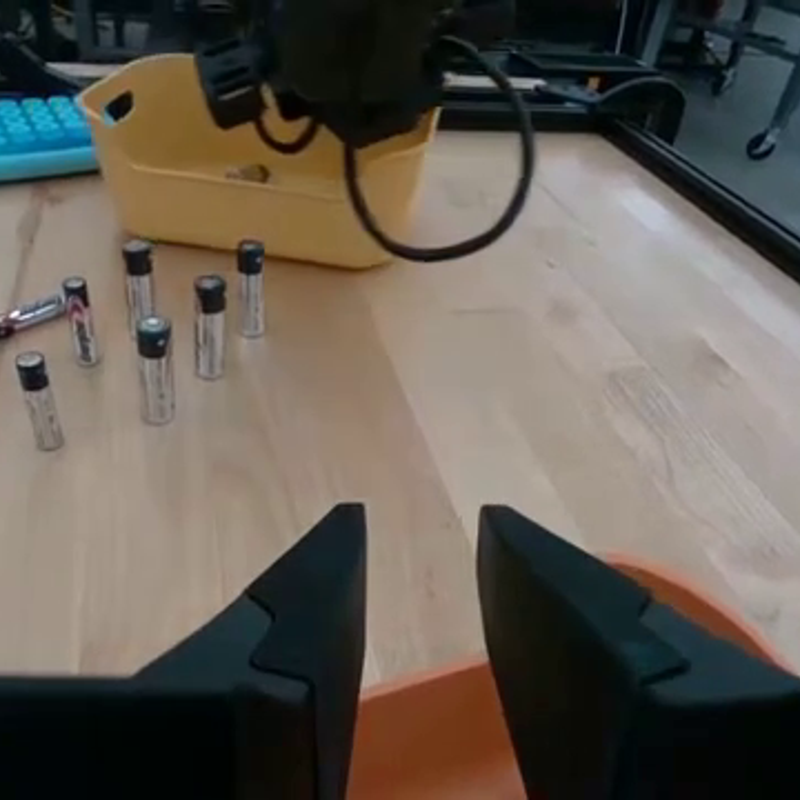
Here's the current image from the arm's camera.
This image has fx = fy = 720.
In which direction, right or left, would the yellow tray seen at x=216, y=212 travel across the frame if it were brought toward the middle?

Right

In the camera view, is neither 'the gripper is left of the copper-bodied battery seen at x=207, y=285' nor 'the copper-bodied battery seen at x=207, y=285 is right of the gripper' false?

No

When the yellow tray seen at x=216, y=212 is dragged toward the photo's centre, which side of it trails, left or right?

Left

